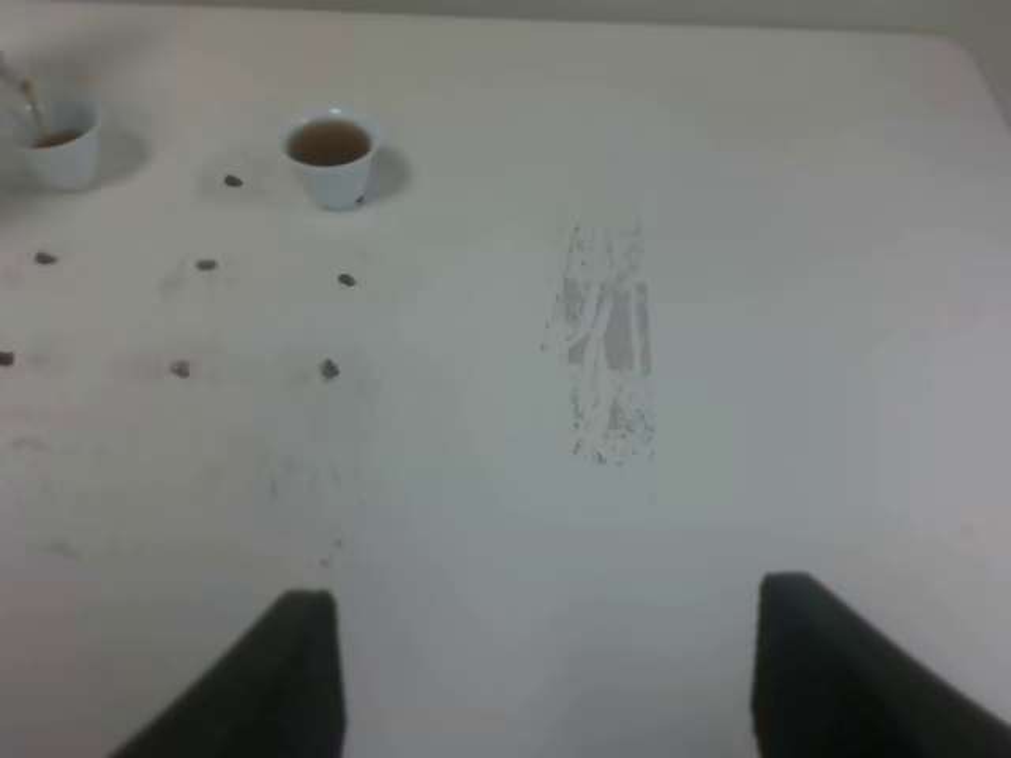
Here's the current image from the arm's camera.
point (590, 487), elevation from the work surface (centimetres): 0.0
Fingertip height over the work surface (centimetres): 25.2
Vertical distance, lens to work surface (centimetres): 36.3
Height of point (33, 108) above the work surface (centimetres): 4.0
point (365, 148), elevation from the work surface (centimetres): 3.3
